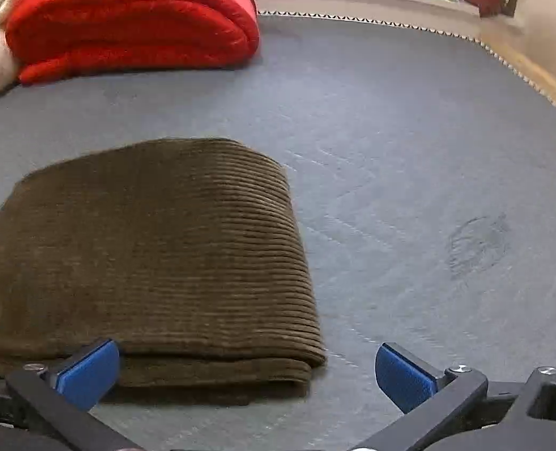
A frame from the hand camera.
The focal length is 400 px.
[INFO] depth reading for the surface at (444, 311): 38.2 cm
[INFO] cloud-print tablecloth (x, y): not in this picture
[INFO] the surface at (252, 302) vs the folded red blanket @ (134, 19) closest: the surface at (252, 302)
